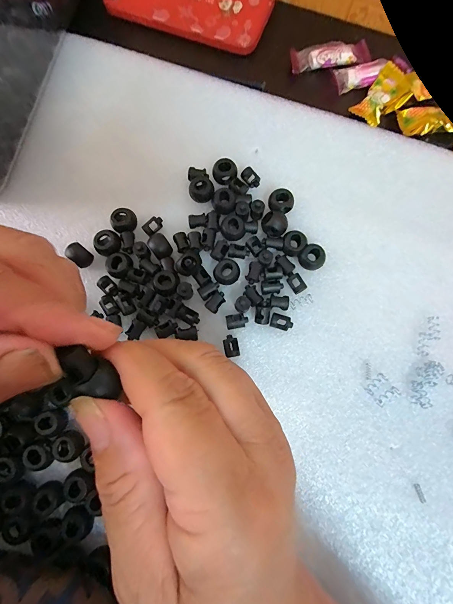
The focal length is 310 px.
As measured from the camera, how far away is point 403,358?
20.4cm

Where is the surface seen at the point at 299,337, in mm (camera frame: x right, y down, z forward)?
(49, 24, 208)

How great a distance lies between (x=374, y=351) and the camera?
0.680 feet

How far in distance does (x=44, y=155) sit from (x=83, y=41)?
109mm

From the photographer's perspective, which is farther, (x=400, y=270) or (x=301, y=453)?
(x=400, y=270)

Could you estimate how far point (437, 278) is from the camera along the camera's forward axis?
0.219 metres

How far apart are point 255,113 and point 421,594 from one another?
1.108ft

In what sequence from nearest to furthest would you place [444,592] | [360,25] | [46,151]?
[444,592]
[46,151]
[360,25]

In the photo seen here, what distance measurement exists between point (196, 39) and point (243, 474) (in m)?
0.329

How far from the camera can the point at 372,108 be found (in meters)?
0.241

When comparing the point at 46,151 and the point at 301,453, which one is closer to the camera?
the point at 301,453

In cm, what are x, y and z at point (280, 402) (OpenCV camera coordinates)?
(3.5, 6.5, 20.0)

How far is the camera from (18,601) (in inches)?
5.85

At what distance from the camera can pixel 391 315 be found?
0.699ft

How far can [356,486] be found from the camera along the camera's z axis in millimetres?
190

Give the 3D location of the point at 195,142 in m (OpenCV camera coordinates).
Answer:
(-0.024, -0.122, 0.235)

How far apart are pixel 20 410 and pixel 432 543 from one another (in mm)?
261

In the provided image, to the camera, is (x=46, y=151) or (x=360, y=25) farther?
(x=360, y=25)

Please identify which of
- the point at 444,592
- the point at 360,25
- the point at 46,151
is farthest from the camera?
the point at 360,25

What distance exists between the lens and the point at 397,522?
0.185 m

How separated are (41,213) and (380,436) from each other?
0.281 metres

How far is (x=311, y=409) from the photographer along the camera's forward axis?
0.200 meters

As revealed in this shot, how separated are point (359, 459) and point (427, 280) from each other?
0.432 ft
